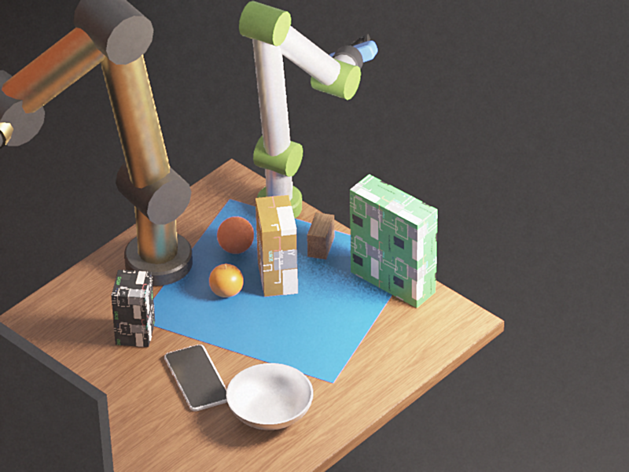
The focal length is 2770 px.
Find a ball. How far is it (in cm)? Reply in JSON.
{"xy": [235, 234], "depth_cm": 533.7}
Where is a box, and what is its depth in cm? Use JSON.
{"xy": [133, 308], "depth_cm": 513.0}
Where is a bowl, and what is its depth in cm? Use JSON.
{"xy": [270, 396], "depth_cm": 508.4}
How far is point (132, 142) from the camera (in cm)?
510.3
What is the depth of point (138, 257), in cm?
533.0
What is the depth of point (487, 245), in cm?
633.4
